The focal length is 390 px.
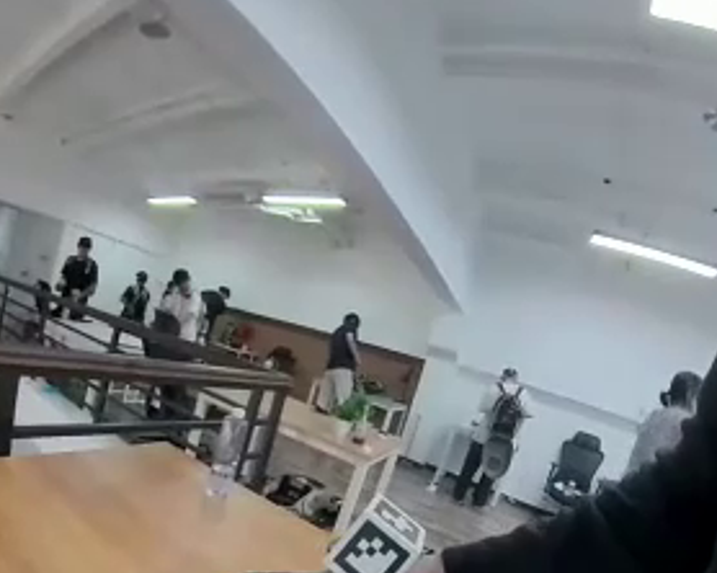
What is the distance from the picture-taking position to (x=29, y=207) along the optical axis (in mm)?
4117

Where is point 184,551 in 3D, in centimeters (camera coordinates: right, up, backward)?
(-28.2, -43.3, -50.5)

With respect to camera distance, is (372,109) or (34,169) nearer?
(372,109)

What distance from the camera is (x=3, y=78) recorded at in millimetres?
3190

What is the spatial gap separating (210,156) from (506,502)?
5.188 metres

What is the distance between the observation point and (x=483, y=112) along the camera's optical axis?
9.522ft

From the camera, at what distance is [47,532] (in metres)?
0.385

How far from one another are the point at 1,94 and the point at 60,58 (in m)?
1.326

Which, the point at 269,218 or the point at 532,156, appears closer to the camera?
the point at 532,156

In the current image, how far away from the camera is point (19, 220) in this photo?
4.104 m

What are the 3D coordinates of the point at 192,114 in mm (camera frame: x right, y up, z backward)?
(-1585, 1807, -3752)

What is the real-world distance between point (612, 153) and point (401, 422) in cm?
322.4

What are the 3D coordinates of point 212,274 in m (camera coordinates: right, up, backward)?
(-2.046, 0.225, -5.394)

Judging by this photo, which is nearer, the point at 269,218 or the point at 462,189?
the point at 462,189

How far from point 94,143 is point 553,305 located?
5.793 metres

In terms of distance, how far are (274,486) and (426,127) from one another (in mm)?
2378

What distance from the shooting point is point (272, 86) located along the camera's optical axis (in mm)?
1403

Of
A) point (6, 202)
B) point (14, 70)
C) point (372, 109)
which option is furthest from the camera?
point (6, 202)

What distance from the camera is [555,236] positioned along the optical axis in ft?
13.706

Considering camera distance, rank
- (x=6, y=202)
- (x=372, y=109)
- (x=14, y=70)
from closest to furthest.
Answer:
(x=372, y=109) < (x=14, y=70) < (x=6, y=202)

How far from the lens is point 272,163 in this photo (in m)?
4.478

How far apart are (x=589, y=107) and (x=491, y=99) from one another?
0.644 metres

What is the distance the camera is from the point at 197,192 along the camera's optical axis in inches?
193.60
